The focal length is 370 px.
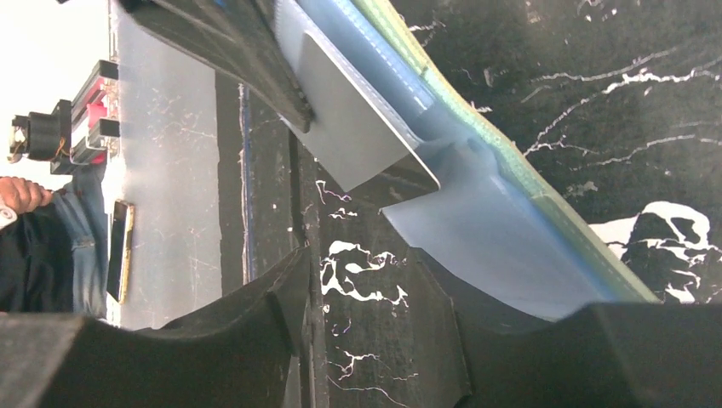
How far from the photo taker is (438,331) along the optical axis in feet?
0.289

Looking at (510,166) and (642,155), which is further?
(642,155)

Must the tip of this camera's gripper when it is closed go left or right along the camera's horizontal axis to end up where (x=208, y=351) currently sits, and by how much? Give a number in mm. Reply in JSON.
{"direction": "left", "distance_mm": 20}

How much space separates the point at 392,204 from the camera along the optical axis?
0.126m

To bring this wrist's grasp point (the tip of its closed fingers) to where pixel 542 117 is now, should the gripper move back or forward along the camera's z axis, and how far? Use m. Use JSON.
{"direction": "forward", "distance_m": 0.021}

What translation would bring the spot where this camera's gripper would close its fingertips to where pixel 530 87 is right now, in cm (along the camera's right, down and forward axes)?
(8.2, -7.6, 2.5)

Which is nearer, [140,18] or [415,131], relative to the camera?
[415,131]

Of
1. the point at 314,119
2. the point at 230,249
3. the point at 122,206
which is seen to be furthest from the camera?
the point at 122,206

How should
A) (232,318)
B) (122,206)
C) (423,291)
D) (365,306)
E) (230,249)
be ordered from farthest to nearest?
(122,206)
(230,249)
(365,306)
(423,291)
(232,318)

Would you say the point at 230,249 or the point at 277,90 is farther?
the point at 230,249

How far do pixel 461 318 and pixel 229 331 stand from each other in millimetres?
44

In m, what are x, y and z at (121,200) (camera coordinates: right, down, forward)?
(-0.407, -0.013, 0.620)

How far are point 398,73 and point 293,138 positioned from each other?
228 millimetres

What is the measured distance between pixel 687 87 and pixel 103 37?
951mm

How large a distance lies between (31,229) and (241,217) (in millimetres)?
875

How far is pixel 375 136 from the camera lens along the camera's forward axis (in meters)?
0.102

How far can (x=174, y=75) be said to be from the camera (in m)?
0.479

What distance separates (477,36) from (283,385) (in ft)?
0.610

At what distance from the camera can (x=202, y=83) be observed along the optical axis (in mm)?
418

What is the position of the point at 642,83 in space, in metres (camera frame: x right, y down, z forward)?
(0.111, -0.049, 0.145)

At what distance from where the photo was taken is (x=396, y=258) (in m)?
0.227

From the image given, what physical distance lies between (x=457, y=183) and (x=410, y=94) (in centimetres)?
2.7

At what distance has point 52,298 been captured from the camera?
88.8cm

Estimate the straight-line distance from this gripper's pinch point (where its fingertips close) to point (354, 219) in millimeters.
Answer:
104

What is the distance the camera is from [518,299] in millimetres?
122

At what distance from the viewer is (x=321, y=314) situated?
27.5cm

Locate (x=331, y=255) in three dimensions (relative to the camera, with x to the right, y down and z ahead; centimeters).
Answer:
(-2.2, 3.4, 26.7)
